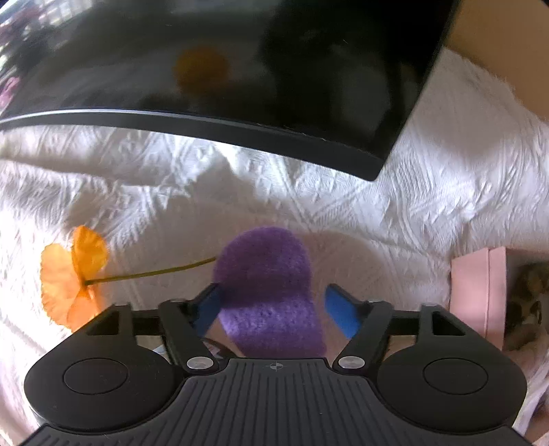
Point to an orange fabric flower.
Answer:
(74, 274)

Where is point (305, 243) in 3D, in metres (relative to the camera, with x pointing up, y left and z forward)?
(-0.010, -0.020, 0.174)

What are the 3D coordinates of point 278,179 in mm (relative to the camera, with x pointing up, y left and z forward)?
(35, -2, 184)

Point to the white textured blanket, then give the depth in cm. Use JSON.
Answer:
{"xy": [377, 213], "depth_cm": 18.3}

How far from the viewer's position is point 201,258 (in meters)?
0.17

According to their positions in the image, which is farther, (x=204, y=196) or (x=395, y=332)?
(x=204, y=196)

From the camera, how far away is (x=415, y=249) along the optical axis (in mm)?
185

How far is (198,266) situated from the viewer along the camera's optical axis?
0.559 feet

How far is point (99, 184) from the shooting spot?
0.17 metres

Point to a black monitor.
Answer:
[240,75]

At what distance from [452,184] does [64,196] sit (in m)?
0.32

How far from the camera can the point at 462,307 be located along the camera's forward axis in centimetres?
15.7

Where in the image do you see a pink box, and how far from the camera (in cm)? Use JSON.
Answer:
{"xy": [480, 298], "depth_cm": 13.8}

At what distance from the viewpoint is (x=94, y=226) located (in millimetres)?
160

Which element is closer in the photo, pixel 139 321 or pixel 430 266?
pixel 139 321

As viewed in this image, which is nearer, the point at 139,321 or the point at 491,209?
the point at 139,321

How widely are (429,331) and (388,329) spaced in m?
0.01

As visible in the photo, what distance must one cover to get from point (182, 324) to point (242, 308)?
0.227 feet

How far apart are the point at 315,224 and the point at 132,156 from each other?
16.0 centimetres

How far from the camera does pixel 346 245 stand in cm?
17.8

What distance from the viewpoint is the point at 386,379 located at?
0.169 feet
